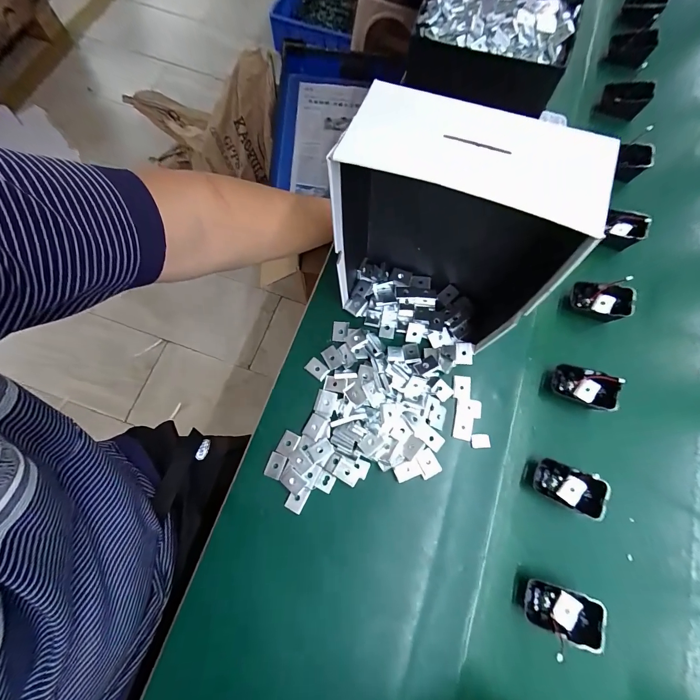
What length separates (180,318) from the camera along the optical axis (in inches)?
45.12

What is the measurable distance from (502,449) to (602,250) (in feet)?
1.14

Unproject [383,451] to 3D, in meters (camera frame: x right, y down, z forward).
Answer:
(0.040, 0.119, 0.387)

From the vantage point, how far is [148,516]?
0.39m

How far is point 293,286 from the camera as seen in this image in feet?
3.91

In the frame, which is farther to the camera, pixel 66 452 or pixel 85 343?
pixel 85 343

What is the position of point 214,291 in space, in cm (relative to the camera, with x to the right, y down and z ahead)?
(-47.2, -20.3, 115.0)

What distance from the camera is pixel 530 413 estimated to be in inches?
16.43

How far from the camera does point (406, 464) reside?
15.17 inches

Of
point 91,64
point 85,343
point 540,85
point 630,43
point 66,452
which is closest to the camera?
point 66,452

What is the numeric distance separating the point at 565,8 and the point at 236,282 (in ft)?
3.40

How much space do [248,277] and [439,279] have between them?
0.89 metres

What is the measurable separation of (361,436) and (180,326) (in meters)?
0.98

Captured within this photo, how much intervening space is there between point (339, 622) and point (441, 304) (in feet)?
1.32

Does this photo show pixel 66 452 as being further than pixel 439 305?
No

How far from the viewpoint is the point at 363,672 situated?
0.35 m

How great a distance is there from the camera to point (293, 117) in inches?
41.57

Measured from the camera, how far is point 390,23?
105.1cm

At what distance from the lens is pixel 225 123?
1.14 meters

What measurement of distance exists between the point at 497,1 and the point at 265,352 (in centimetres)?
100.8

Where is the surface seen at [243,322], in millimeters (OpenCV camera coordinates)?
(-378, -98, 1175)

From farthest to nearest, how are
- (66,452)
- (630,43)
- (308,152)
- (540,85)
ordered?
(308,152)
(630,43)
(540,85)
(66,452)
